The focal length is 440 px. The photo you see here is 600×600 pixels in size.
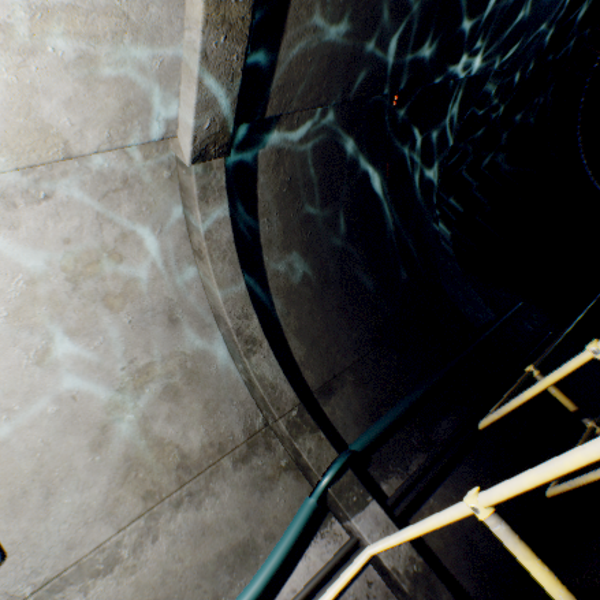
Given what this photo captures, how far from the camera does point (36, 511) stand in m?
2.72

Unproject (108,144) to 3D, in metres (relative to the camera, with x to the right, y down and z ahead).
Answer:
(-1.11, -0.90, 2.54)

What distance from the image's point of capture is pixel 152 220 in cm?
312

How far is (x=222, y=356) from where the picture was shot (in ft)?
11.9

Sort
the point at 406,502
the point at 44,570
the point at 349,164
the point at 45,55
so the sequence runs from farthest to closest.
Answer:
1. the point at 349,164
2. the point at 406,502
3. the point at 44,570
4. the point at 45,55

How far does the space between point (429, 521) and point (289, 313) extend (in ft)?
8.66

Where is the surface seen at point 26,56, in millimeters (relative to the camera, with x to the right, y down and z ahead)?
(-1217, -1078, 1961)

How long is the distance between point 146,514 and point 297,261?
243 centimetres

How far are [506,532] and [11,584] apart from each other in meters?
2.84

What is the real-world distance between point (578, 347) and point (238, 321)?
511cm

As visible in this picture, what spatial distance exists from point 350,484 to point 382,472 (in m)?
0.49

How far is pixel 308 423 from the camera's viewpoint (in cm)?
358

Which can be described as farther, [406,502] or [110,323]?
[406,502]

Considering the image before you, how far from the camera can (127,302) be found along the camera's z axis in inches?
124

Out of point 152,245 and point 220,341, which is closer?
point 152,245

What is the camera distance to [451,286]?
5455mm

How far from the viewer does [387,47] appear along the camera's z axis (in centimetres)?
363

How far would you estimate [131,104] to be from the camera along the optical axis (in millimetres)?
2465

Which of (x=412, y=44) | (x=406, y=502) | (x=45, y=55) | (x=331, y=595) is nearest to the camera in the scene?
(x=331, y=595)

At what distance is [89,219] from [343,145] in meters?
2.46

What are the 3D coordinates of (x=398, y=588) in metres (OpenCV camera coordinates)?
(0.72, 2.11, 3.14)

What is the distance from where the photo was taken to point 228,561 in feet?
9.96

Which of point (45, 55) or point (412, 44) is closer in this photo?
point (45, 55)
